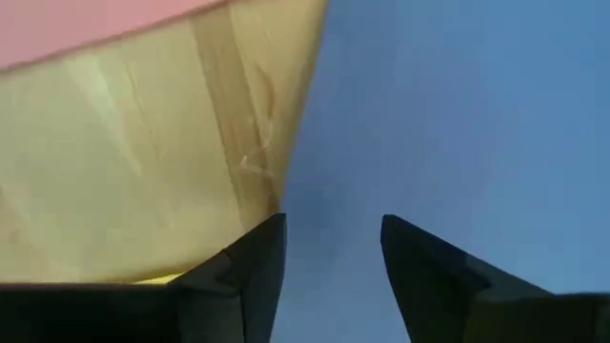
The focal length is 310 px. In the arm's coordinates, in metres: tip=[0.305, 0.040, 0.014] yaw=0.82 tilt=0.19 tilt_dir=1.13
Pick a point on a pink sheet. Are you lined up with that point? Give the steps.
Pink sheet: at (48, 27)
Where the gripper would land: (324, 208)
Offset right in the image ≈ -0.083 m
Offset up in the image ≈ 0.065 m
Image right, in the arm's axes = (cos(yaw), sin(yaw)) = (cos(0.82), sin(0.82)) = (0.682, 0.731)
Image up, in the arm's axes = (-sin(yaw), cos(yaw)) = (-0.731, 0.682)
Move = offset right × image right + offset up × image up = -0.083 × (0.682, 0.731) + 0.065 × (-0.731, 0.682) = (-0.104, -0.016) m
Goal = tip + move = (0.305, 0.040) + (-0.104, -0.016) = (0.201, 0.024) m
Distance to move = √((-0.104)² + (-0.016)²) = 0.105 m
Lined up (within 0.02 m)? 0.105 ≥ 0.02, so no
